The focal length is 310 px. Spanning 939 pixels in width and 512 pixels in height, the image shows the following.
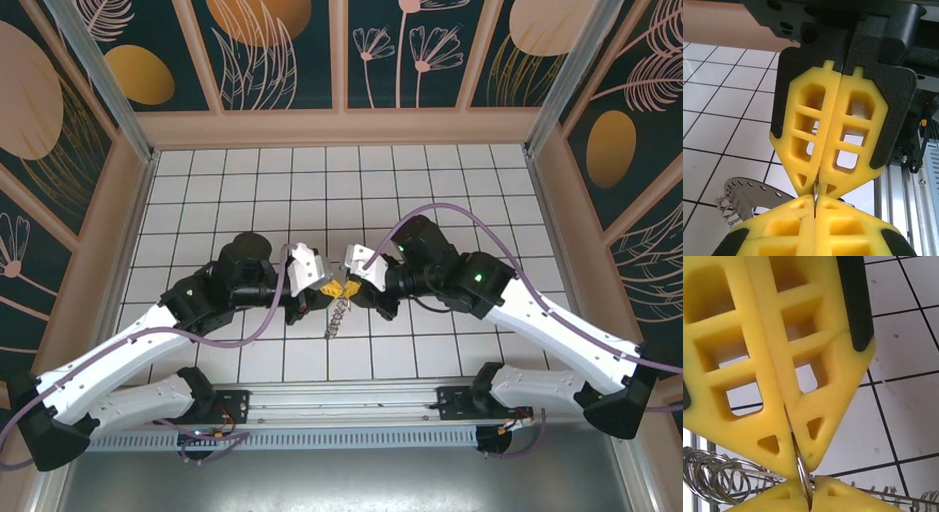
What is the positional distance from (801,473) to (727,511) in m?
0.020

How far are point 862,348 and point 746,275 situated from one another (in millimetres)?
31

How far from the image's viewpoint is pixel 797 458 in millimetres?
79

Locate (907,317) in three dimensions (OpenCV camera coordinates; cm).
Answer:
(13.5, -9.3, 43.7)

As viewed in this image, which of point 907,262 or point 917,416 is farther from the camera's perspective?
point 907,262

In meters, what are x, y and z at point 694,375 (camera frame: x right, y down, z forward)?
(-0.025, -0.002, 0.066)

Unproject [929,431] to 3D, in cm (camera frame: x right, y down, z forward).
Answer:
(13.7, 5.5, 36.6)

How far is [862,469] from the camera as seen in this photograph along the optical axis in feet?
1.137

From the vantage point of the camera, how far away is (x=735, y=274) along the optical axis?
0.062 metres

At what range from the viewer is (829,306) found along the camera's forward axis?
0.229 ft

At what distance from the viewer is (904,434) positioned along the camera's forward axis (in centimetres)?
36.4

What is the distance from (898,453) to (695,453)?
0.741 feet

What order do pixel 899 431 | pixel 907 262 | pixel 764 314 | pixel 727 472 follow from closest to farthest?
pixel 764 314 < pixel 727 472 < pixel 899 431 < pixel 907 262

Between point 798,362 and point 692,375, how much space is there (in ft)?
0.081

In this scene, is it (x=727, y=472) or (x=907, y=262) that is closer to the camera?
(x=727, y=472)

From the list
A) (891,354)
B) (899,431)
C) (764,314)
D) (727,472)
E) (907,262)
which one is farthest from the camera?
(907,262)

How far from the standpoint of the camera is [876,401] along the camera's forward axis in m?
0.382

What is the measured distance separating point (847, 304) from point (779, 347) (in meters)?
0.018

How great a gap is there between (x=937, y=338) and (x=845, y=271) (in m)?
0.390

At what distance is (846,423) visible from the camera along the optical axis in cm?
37.0

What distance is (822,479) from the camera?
0.088 metres

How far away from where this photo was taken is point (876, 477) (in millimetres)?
343
